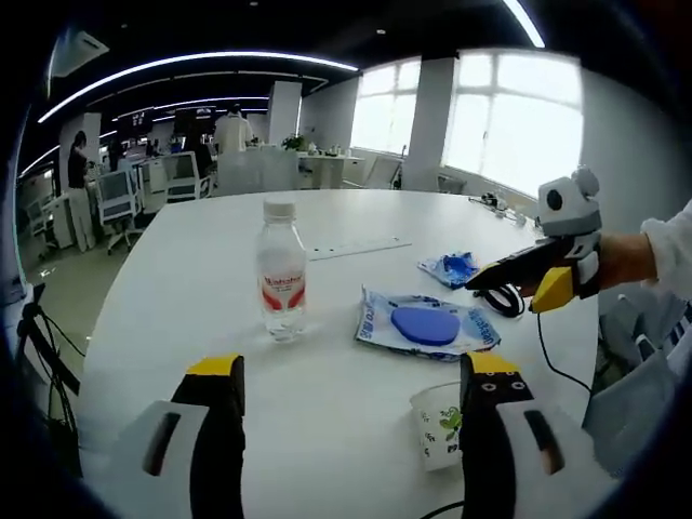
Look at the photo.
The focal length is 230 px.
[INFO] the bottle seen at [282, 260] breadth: 5 centimetres.
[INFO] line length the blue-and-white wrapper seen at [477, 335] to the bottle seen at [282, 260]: 28 centimetres.
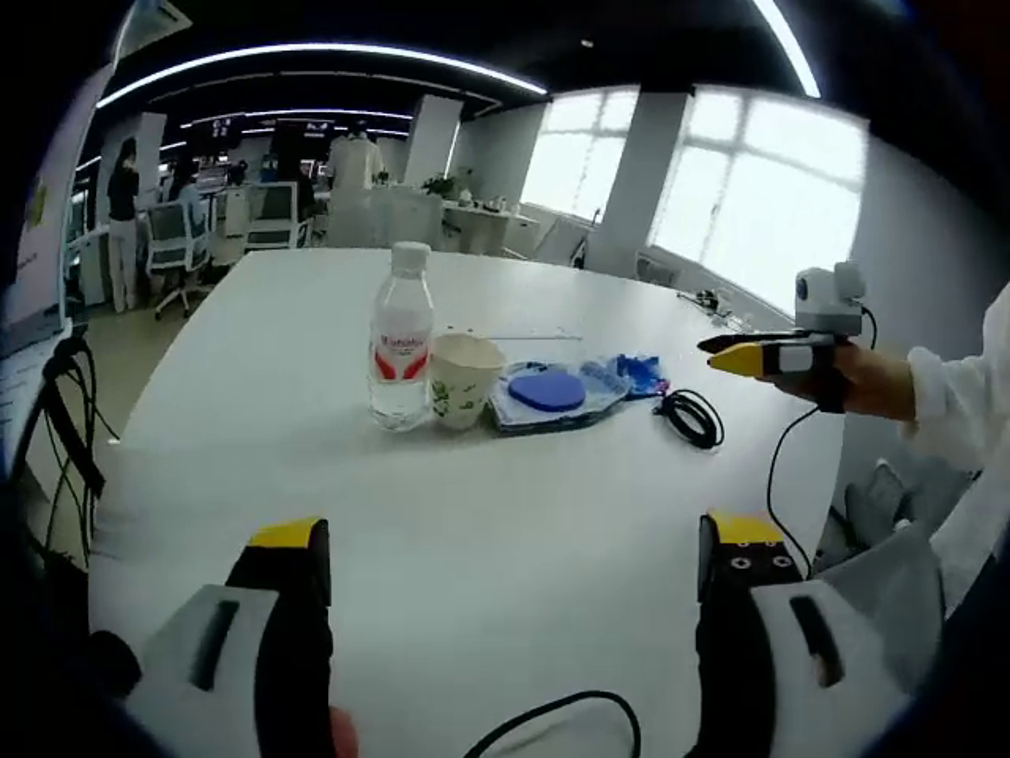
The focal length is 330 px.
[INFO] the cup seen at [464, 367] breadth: 6 centimetres.
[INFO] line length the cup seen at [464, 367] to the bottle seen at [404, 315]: 7 centimetres.
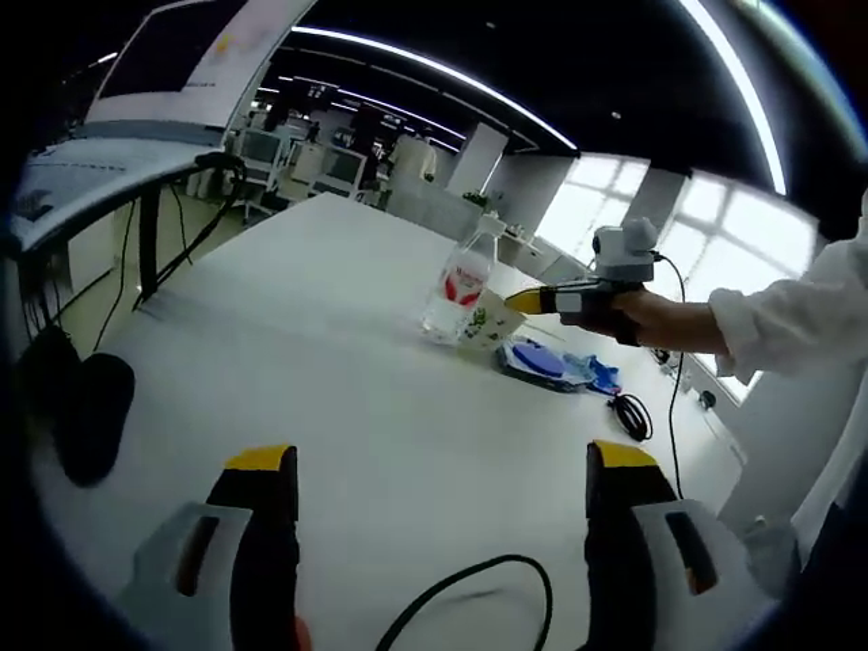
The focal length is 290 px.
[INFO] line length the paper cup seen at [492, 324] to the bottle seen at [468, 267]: 8 centimetres.
